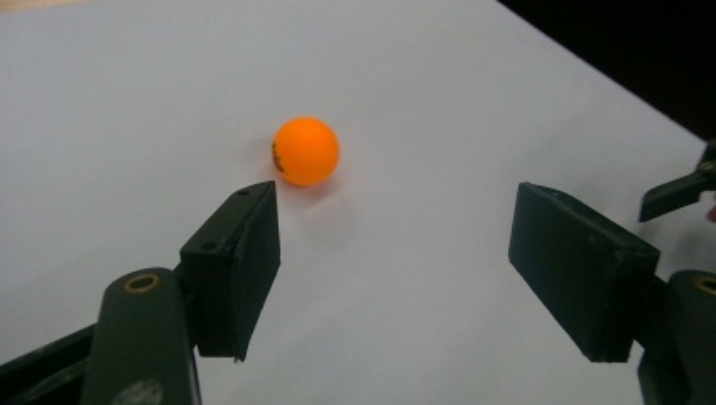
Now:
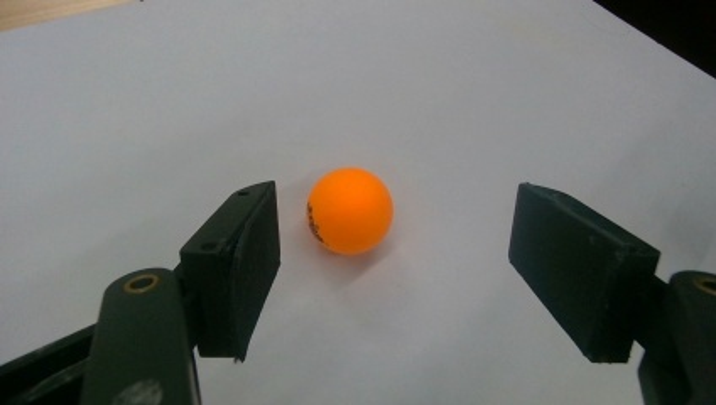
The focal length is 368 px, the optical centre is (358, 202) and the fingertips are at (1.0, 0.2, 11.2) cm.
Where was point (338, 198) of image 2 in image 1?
[297, 140]
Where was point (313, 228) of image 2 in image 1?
[276, 160]
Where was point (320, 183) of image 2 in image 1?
[282, 127]
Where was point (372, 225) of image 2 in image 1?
[324, 161]
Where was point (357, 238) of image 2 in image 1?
[312, 171]
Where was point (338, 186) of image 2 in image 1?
[297, 131]
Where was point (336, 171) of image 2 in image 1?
[296, 119]
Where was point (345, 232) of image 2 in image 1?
[302, 166]
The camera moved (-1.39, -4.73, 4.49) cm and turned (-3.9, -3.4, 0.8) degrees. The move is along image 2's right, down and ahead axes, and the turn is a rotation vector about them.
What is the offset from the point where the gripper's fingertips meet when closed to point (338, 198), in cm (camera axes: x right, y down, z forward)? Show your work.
In image 1: (297, 140)
Lens distortion: small
With the camera's turn undone = (297, 140) rotated by (3.9, 3.4, -0.8) degrees = (318, 115)
Disparity in y = 115 − 198 = -83 px
Pixels from centre = 115 − 202 = -87 px
Depth = (focal length × move down − pixels from centre × move ahead) / disparity = (368 × (-4.73) − (-87) × 4.49) / (-83) = (-1740.64 − (-390.63)) / (-83) = -1350.01 / (-83) = 16.3 cm
Right of the camera = (x − centre x) × depth / focal length = (338 − 358) × 16.3 / 368 = -0.9 cm
Down from the camera = (y − centre y) × depth / focal length = (198 − 202) × 16.3 / 368 = -0.2 cm
From the fingertips = (right, down, depth) − fingertips = (-0.9, -0.2, 16.3) − (1.0, 0.2, 11.2) = (-1.9, -0.4, 5.1) cm
If I closed now, would that point be between the fingertips? no
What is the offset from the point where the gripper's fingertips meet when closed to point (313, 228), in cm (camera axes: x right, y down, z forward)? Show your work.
In image 1: (276, 160)
Lens distortion: small
With the camera's turn undone = (276, 160) rotated by (3.9, 3.4, -0.8) degrees = (297, 136)
Disparity in y = 136 − 228 = -92 px
Pixels from centre = 136 − 202 = -66 px
Depth = (focal length × move down − pixels from centre × move ahead) / disparity = (368 × (-4.73) − (-66) × 4.49) / (-92) = (-1740.64 − (-296.34)) / (-92) = -1444.3 / (-92) = 15.7 cm
Right of the camera = (x − centre x) × depth / focal length = (313 − 358) × 15.7 / 368 = -1.9 cm
Down from the camera = (y − centre y) × depth / focal length = (228 − 202) × 15.7 / 368 = 1.1 cm
From the fingertips = (right, down, depth) − fingertips = (-1.9, 1.1, 15.7) − (1.0, 0.2, 11.2) = (-2.9, 0.9, 4.5) cm
If I closed now, would that point be between the fingertips? no
